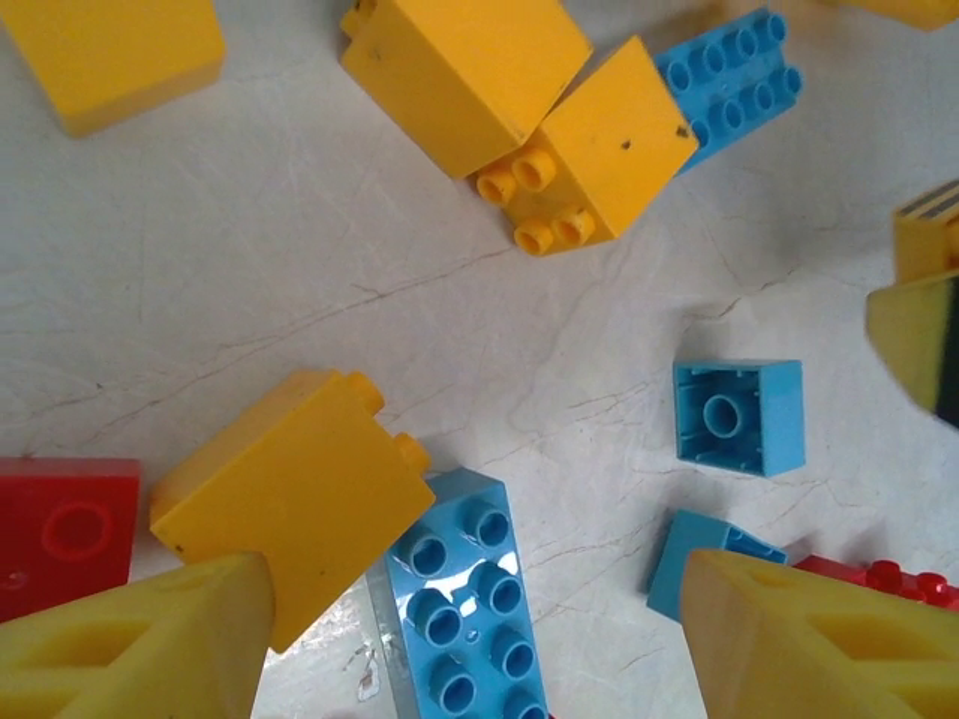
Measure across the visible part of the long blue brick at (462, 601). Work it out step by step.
Physical size: about 3.3 cm
Opposite edges: (381, 617), (525, 589)
Size in pixels = sqrt((525 - 381)^2 + (617 - 589)^2) = 147 px
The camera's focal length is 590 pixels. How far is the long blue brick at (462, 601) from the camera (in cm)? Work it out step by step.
Distance from the camera = focal length * physical size / size in pixels = 590 * 3.3 / 147 = 13.2 cm
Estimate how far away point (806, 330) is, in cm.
22.4
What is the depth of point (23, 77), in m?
0.11
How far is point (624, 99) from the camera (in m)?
0.14
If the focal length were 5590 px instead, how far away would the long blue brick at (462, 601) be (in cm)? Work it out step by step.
Distance from the camera = focal length * physical size / size in pixels = 5590 * 3.3 / 147 = 125.5 cm
